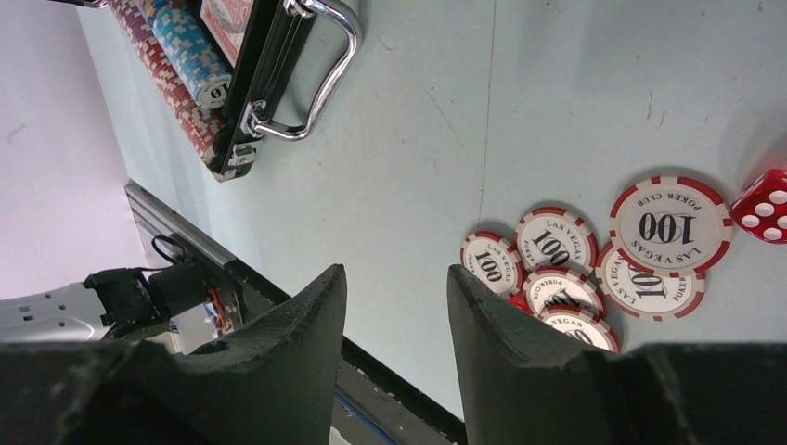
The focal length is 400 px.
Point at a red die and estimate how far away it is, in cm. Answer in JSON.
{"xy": [758, 209], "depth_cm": 12.2}
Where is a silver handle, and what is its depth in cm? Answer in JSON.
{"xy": [261, 125], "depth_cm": 28.0}
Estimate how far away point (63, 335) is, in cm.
39.6
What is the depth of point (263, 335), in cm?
8.3
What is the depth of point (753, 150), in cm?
13.1
